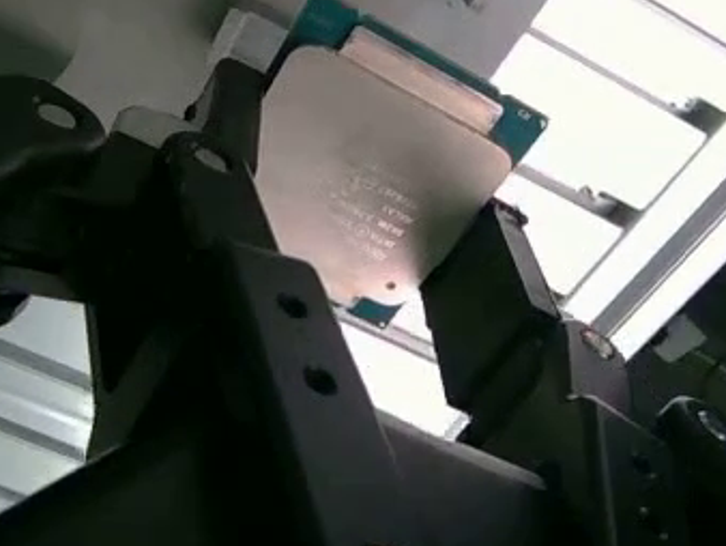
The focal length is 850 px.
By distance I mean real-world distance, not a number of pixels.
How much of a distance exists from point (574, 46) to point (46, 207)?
0.187m

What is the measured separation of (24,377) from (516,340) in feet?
0.810

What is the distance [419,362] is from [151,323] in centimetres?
22.7

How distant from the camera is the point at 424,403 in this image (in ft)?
1.083

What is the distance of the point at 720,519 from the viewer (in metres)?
0.105

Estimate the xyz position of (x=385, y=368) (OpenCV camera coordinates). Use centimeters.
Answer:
(0.8, 3.5, 31.9)

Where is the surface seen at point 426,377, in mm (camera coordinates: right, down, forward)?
(23, 38, 322)

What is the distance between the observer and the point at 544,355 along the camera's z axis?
122 millimetres

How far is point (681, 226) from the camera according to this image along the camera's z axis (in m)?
0.282

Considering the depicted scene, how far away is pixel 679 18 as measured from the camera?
0.794 feet

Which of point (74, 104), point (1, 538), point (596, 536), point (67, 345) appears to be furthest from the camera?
point (67, 345)

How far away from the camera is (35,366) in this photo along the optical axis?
318 millimetres

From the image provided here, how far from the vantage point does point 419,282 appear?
15.5 cm

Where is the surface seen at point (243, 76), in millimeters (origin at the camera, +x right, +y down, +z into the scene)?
(-19, -32, 135)

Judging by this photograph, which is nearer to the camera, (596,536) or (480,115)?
(596,536)

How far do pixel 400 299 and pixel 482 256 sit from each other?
2.0 centimetres

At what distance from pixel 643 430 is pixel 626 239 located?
0.192m

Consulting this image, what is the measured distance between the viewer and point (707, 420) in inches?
4.53

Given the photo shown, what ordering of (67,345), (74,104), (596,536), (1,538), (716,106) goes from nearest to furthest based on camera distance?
(1,538) < (596,536) < (74,104) < (716,106) < (67,345)

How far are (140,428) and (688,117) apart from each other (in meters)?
0.220

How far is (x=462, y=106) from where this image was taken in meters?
0.137

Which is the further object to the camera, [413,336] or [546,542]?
[413,336]
